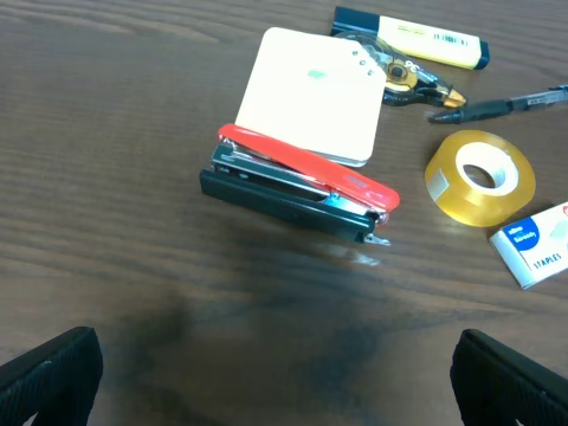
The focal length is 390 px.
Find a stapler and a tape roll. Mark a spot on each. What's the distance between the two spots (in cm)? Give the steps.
Stapler: at (266, 176), depth ≈ 19.8 cm
Tape roll: at (479, 206), depth ≈ 20.4 cm
Gap across the image ≈ 11.4 cm
Depth gap = 20.4 - 19.8 = 0.6 cm
Straight-line distance = √(gap across the image² + depth gap²) = √(11.4² + 0.6²) = 11.4 cm
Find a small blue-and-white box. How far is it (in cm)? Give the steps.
Location: (553, 240)
Edge pixels: (536, 214), (562, 270)
Size in the image = √((562 - 536)² + (270 - 214)²) = 62 px
True size ≈ 3.1 cm
Depth = focal length · true size / size in the image = 390 · 3.1 / 62 = 19.5 cm
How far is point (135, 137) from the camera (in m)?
0.226
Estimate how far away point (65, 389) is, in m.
0.082
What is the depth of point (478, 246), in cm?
20.9
